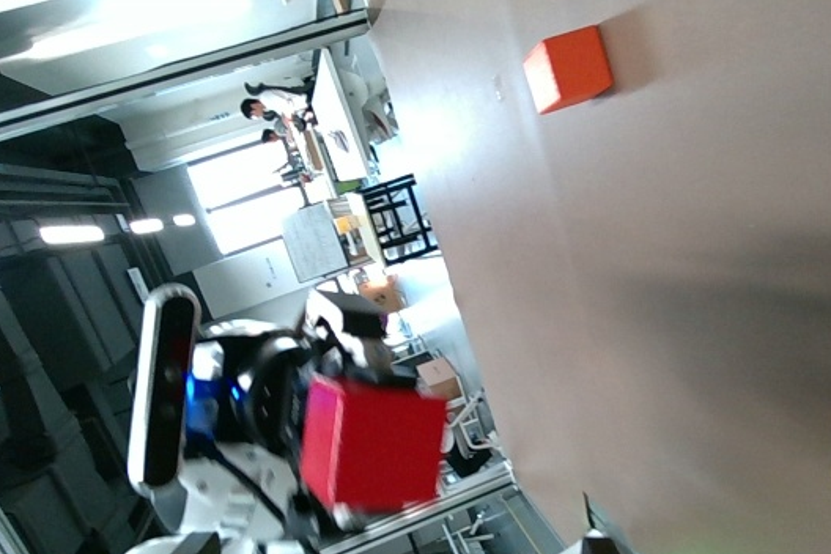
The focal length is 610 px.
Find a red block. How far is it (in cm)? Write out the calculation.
Pixel: (372, 436)
Endpoints: (304, 438), (441, 456)
Size in the image = √((441 − 304)² + (456 − 438)²) = 138 px
Physical size ≈ 6.3 cm
Depth = focal length × physical size / size in the image = 610 × 6.3 / 138 = 27.8 cm
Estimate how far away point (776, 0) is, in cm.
31.0
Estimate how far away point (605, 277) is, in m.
0.62
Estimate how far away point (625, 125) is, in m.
0.49
